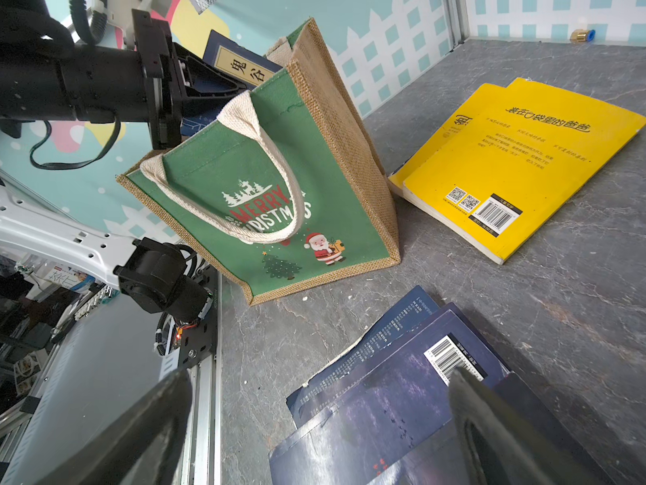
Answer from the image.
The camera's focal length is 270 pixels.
[INFO] distance camera to the spot at (82, 374): 57.0 cm.
[INFO] the spot at (14, 111) depth value: 21.0 cm.
[INFO] the spot at (124, 448) → the spot at (82, 374) length: 70.6 cm.
[INFO] the spot at (6, 81) distance to camera: 19.7 cm.
[INFO] point-to-point distance the spot at (6, 81)–the spot at (220, 290): 37.2 cm.
[INFO] the spot at (325, 460) observed depth: 22.4 cm.
[INFO] lens-to-spot at (124, 448) distance: 7.0 cm.
